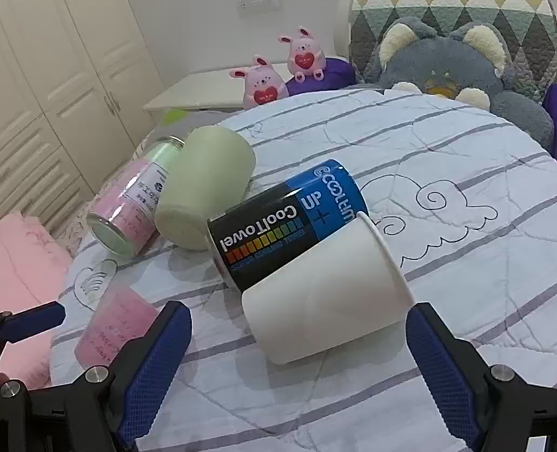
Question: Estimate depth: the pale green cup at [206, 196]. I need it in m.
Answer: Around 0.277 m

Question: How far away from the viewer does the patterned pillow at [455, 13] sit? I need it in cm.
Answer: Around 71.4 cm

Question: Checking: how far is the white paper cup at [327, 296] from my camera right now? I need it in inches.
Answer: Around 6.7 in

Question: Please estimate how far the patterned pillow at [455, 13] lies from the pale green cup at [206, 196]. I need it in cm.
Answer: Around 92.5 cm

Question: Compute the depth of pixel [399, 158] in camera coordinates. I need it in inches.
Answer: Around 12.5 in

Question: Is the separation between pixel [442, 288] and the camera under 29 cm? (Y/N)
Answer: Y

